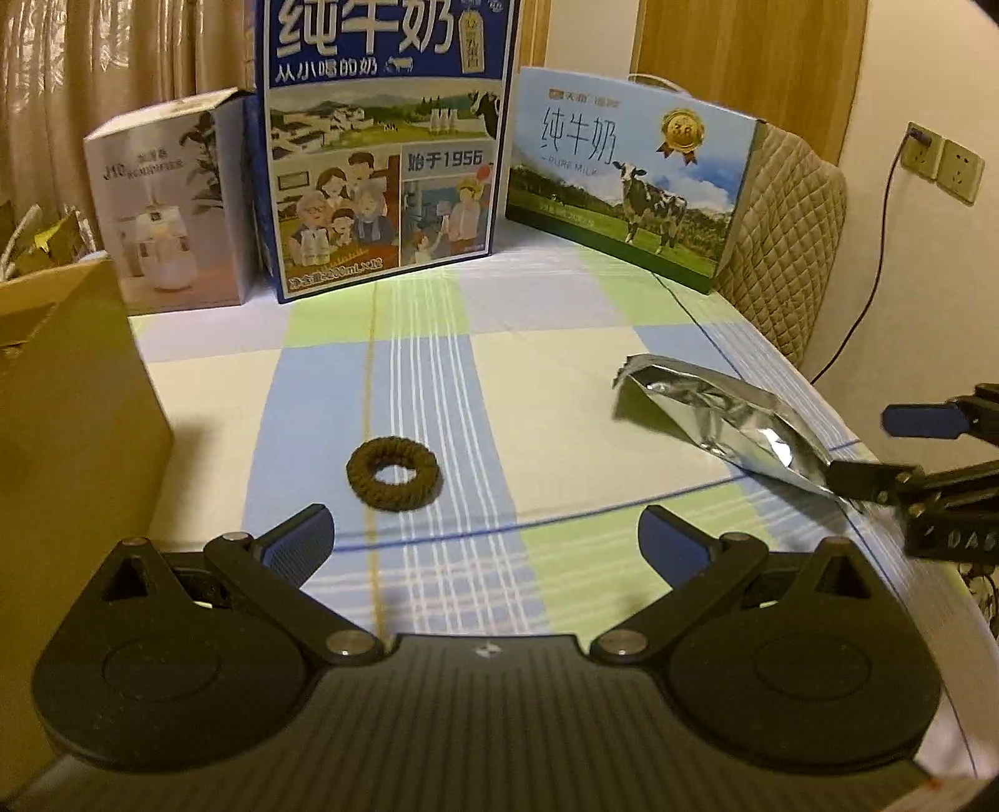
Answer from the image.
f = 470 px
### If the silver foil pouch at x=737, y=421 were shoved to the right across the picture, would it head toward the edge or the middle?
the edge

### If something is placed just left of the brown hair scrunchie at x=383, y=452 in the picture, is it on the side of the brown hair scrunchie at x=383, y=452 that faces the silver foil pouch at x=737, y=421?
no

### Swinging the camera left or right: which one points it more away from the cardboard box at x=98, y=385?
right

